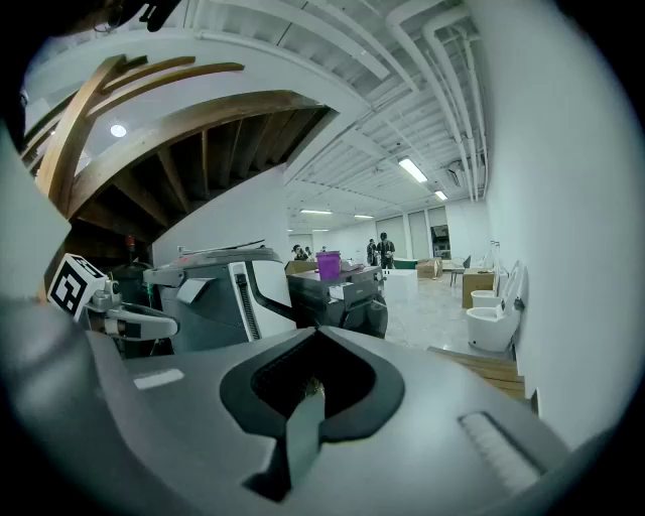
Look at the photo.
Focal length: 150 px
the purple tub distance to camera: 1.0m
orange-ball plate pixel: No orange-ball plate visible
